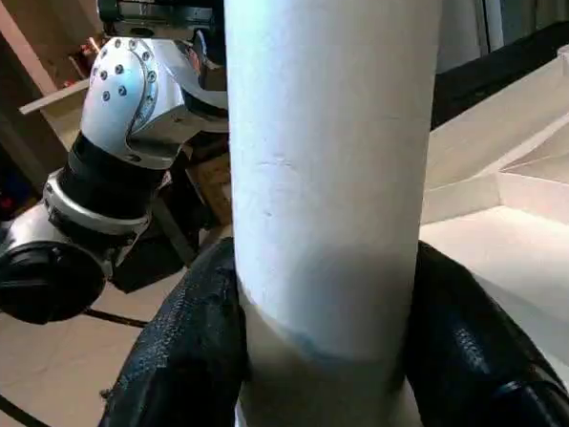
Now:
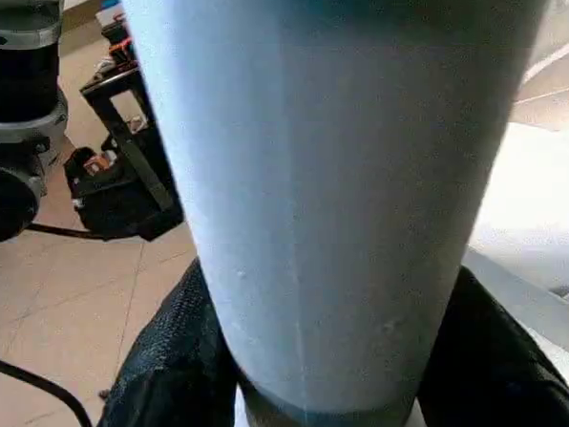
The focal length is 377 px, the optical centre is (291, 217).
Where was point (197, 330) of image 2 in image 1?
on the gripper
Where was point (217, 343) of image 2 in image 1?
on the gripper
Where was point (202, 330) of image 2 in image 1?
on the gripper
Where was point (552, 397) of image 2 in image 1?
on the gripper
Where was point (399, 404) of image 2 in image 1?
on the gripper
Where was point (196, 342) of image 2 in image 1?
on the gripper
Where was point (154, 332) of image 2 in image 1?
on the gripper
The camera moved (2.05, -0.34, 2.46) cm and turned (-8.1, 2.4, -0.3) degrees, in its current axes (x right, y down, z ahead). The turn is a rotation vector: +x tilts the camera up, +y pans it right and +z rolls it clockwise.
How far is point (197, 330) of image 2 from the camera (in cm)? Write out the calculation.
Match in image 1: it moves with the camera, so can't triangulate
Depth: about 7.3 cm
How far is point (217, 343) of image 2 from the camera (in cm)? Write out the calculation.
Match in image 1: it moves with the camera, so can't triangulate
Depth: about 7.3 cm
